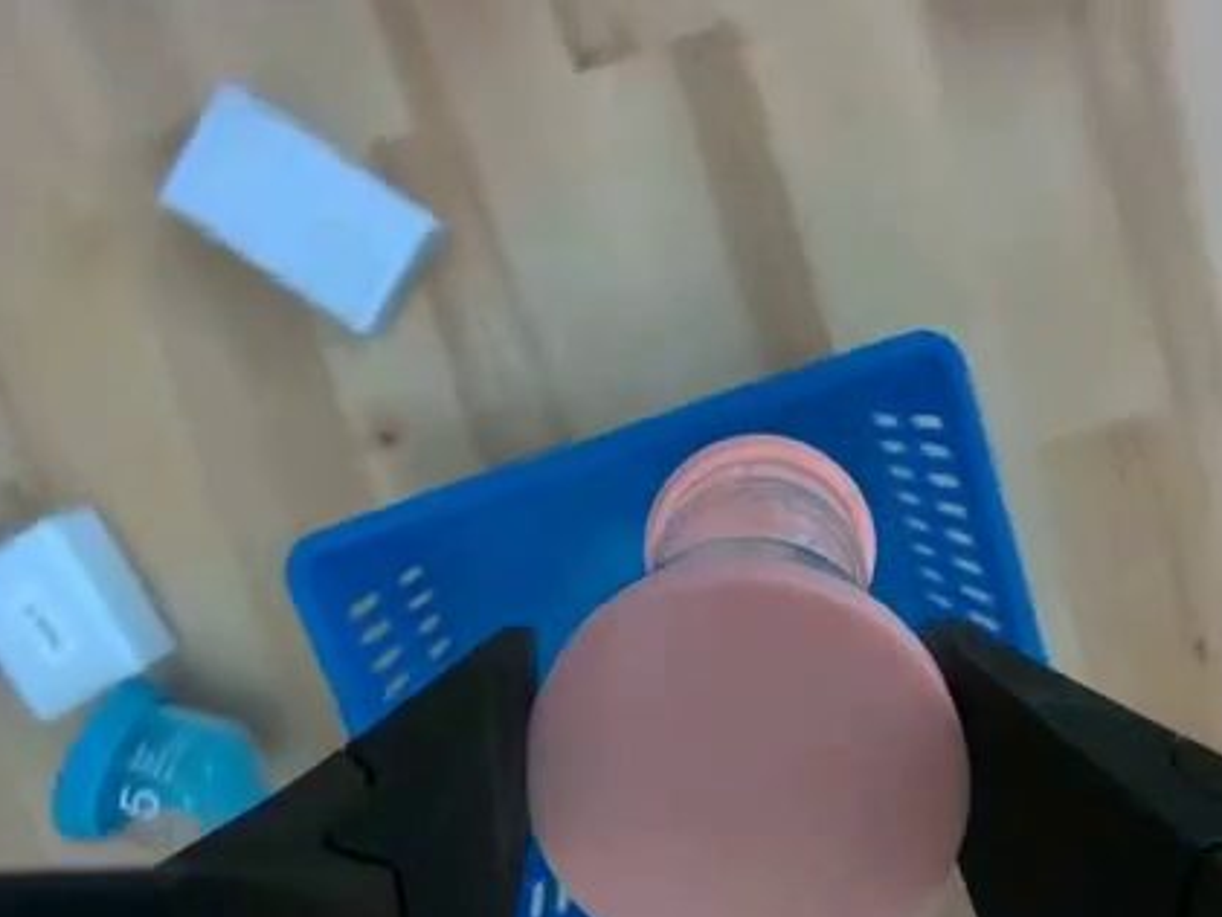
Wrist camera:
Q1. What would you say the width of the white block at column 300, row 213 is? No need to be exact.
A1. Roughly 3 centimeters

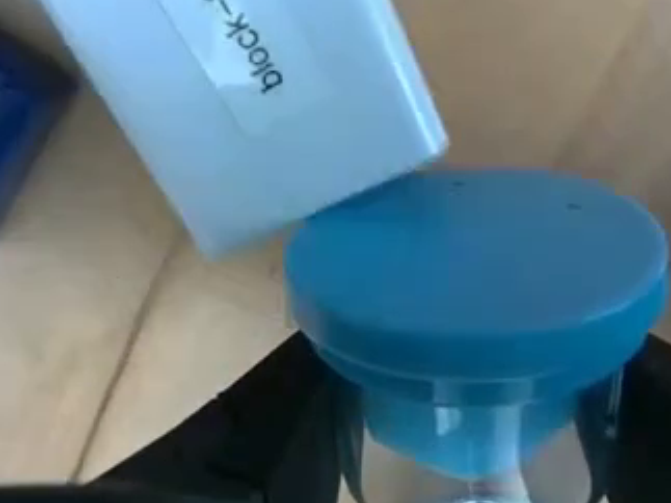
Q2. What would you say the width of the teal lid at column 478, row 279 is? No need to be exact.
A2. Roughly 4 centimeters

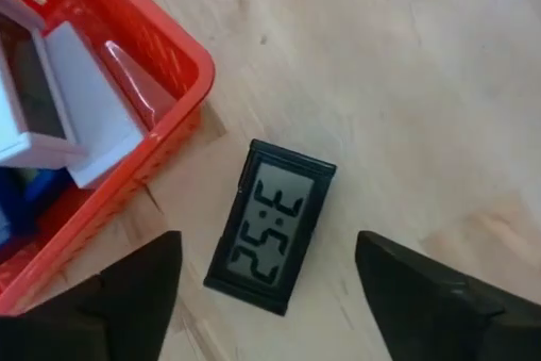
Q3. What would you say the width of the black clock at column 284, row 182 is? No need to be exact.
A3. Roughly 3 centimeters

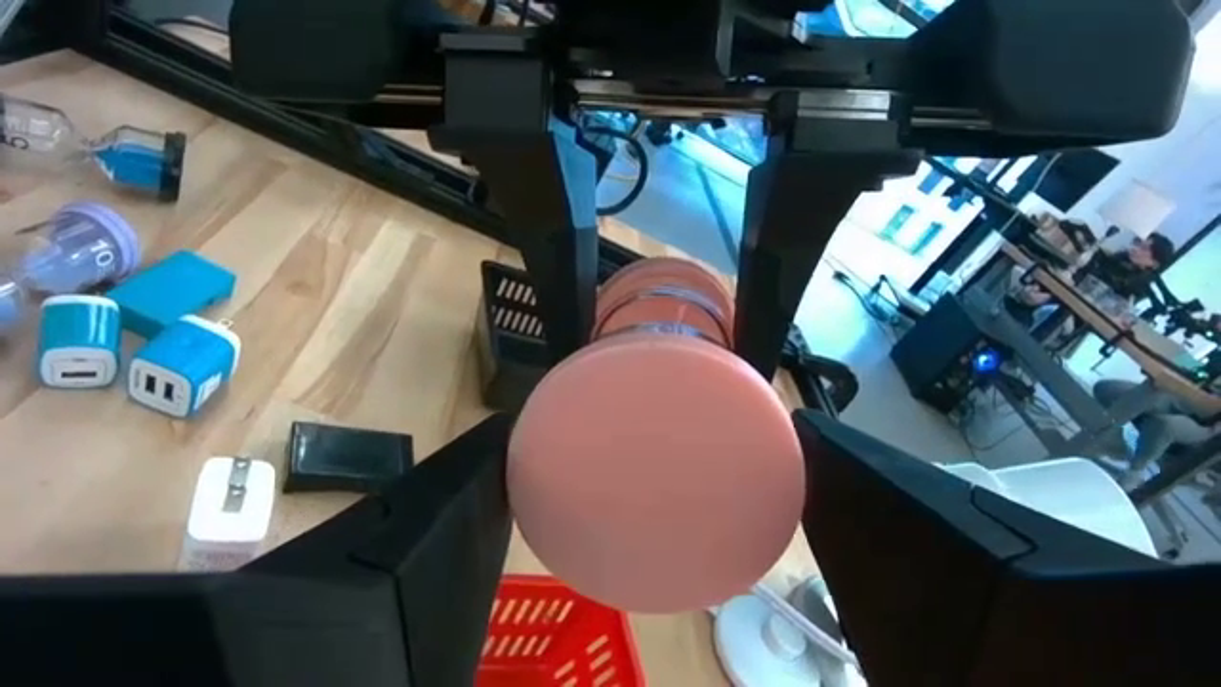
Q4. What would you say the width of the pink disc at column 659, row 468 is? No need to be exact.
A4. Roughly 4 centimeters

